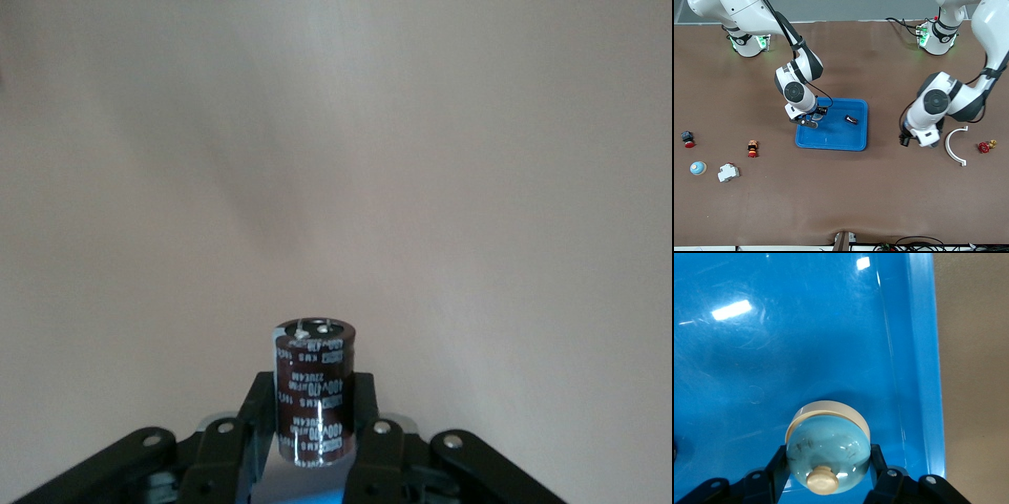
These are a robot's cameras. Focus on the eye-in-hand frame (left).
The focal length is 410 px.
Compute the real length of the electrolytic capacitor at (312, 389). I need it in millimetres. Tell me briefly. The real-world length of the electrolytic capacitor at (312, 389) comes to approximately 51 mm.
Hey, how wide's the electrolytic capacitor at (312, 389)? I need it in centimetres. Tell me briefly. Width-wise, the electrolytic capacitor at (312, 389) comes in at 2.6 cm.
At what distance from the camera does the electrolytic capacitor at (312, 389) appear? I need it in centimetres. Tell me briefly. The distance from the camera to the electrolytic capacitor at (312, 389) is 13.2 cm.
